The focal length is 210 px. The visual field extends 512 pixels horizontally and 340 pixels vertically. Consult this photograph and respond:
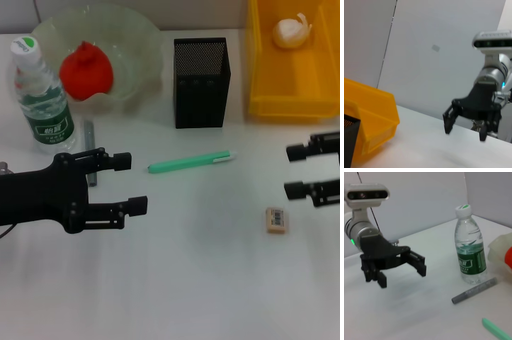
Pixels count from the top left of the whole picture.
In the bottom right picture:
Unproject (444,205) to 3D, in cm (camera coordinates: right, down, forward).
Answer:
(6.8, -21.2, 89.9)

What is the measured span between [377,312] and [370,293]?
0.301ft

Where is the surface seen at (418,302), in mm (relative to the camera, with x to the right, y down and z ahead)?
(-21, 105, 476)

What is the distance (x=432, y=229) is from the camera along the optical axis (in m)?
0.886

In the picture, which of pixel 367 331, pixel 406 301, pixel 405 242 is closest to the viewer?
pixel 367 331

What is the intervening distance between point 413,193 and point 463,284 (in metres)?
0.487

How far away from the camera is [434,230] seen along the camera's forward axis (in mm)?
870

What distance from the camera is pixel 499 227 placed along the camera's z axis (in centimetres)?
74.1

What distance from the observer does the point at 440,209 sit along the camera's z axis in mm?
901

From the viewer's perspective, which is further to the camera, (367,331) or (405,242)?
(405,242)

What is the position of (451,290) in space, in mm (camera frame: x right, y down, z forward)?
(53, 80, 488)

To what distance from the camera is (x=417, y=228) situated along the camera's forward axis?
907 mm

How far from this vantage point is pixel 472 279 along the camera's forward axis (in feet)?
1.587

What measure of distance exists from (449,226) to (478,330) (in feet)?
1.853

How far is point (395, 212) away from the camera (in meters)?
0.856

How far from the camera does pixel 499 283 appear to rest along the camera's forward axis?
0.473 m

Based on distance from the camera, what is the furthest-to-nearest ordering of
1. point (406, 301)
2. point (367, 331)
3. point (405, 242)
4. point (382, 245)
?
point (405, 242) → point (406, 301) → point (367, 331) → point (382, 245)

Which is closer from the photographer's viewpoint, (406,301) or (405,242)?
(406,301)

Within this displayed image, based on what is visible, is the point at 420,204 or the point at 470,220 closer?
the point at 470,220

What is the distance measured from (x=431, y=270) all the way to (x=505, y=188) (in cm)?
35.4

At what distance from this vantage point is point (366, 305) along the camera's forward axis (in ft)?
1.683

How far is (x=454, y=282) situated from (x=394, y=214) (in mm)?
461

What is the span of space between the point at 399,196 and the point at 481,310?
1.915 ft
